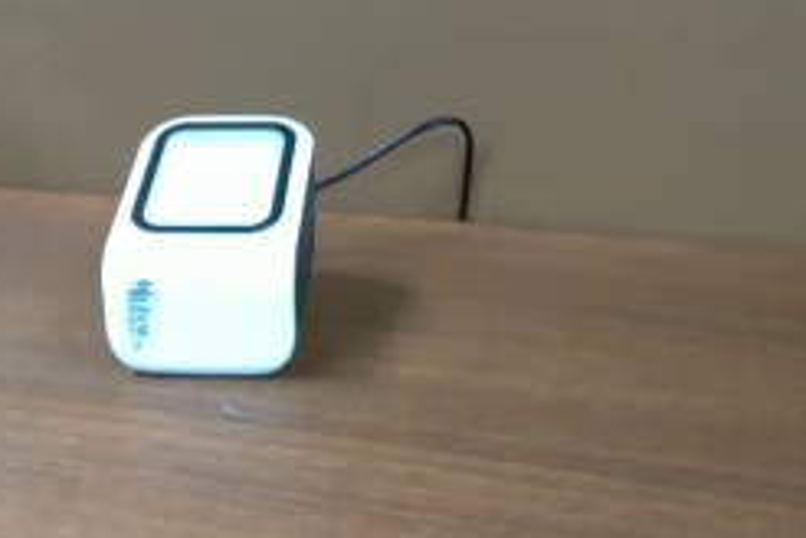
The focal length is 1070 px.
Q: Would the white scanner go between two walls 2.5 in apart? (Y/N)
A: N
